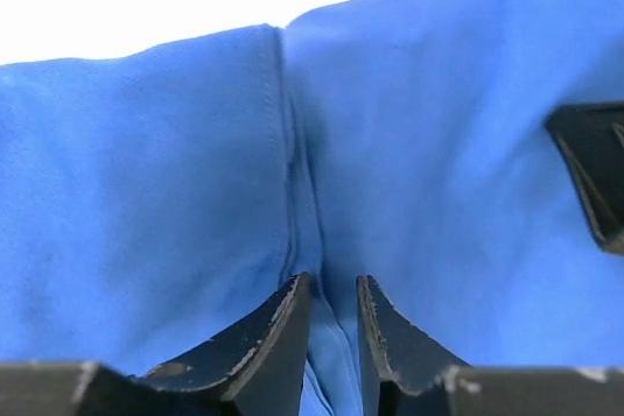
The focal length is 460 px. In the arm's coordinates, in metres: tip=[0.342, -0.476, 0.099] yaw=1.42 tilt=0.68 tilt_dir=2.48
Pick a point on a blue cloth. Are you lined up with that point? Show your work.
Blue cloth: at (159, 183)
Going straight down, the gripper lands at: (322, 268)
Offset right in the image ≈ -0.049 m
Offset up in the image ≈ 0.035 m
Image right, in the arm's axes = (cos(yaw), sin(yaw)) = (cos(1.42), sin(1.42)) = (0.150, 0.989)
Image up, in the arm's axes = (-sin(yaw), cos(yaw)) = (-0.989, 0.150)
Move = offset right × image right + offset up × image up = -0.049 × (0.150, 0.989) + 0.035 × (-0.989, 0.150) = (-0.042, -0.043) m
Goal = tip + move = (0.342, -0.476) + (-0.042, -0.043) = (0.300, -0.519) m
Length of the move = √((-0.042)² + (-0.043)²) = 0.060 m
Lined up (within 0.02 m)? 0.060 ≥ 0.02, so no
